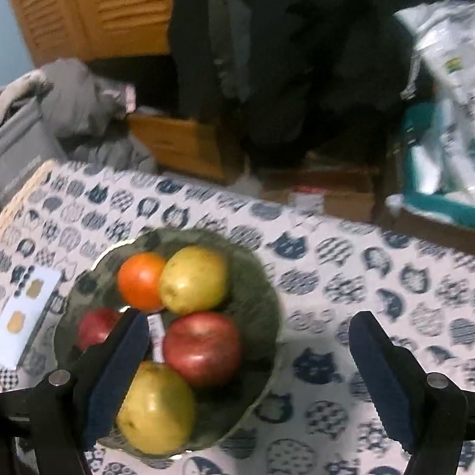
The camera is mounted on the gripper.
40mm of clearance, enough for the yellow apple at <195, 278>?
No.
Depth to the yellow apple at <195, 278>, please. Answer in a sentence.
The yellow apple at <195, 278> sits 278mm from the camera.
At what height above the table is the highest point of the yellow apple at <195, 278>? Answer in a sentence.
Measured up from the table, the highest point of the yellow apple at <195, 278> is at 59mm.
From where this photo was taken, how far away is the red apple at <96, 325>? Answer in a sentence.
The red apple at <96, 325> has a depth from the camera of 271mm.
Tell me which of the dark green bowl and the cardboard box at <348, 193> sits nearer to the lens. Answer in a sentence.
The dark green bowl and the cardboard box at <348, 193> differ in depth, and the closer of them is the dark green bowl.
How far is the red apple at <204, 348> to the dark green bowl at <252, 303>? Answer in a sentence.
A string stretched from the red apple at <204, 348> to the dark green bowl at <252, 303> would measure 79mm.
